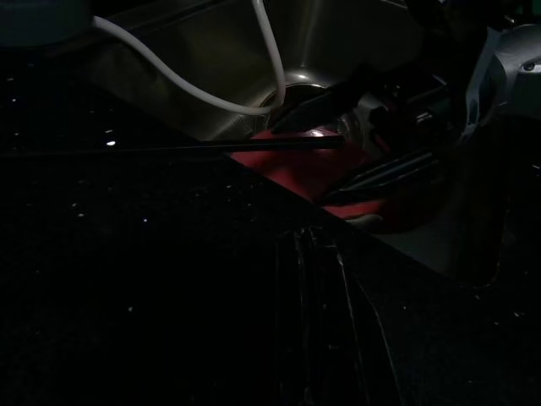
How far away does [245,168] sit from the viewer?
0.157 meters

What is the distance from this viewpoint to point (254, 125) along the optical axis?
482 mm

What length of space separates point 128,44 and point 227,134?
180 mm

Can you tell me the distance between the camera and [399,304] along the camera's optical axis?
123 millimetres

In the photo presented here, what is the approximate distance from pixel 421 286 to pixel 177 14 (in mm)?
390

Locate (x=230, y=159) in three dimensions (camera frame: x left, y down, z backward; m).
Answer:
(0.019, -0.018, -0.160)

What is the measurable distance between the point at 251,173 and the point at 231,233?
3.5 cm

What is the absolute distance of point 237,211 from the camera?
139 millimetres

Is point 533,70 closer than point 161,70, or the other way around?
point 533,70

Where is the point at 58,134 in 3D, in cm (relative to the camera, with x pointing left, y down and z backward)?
(9.9, -3.0, -15.8)

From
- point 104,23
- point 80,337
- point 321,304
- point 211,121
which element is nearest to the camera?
point 321,304

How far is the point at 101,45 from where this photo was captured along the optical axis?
32.0cm

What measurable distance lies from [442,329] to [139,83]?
358 millimetres

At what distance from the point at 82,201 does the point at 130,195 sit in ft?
0.058

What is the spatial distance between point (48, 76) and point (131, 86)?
0.115 meters

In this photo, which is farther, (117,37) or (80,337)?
(117,37)

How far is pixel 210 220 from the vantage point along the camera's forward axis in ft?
0.440

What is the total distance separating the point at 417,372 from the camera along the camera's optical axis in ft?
0.350

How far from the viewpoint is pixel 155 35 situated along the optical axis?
374 millimetres

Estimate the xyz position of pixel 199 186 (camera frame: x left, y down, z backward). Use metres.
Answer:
(0.031, -0.005, -0.145)

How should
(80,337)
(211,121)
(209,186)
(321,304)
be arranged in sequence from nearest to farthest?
1. (321,304)
2. (80,337)
3. (209,186)
4. (211,121)

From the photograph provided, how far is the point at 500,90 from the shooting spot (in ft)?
0.632

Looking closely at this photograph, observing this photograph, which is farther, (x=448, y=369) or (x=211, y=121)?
(x=211, y=121)
